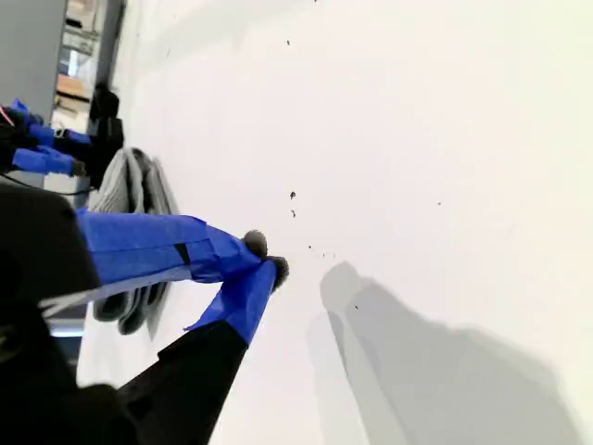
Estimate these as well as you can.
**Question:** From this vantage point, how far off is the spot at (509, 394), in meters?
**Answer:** Around 0.102 m.

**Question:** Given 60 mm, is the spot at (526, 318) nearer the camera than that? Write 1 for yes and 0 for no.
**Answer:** 0

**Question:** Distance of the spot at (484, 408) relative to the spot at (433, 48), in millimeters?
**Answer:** My estimate is 104 mm.

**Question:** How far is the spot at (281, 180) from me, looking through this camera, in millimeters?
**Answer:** Its depth is about 197 mm.

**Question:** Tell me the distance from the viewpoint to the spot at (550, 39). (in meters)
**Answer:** It's 0.103 m away.

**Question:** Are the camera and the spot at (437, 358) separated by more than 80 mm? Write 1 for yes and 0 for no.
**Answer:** 1

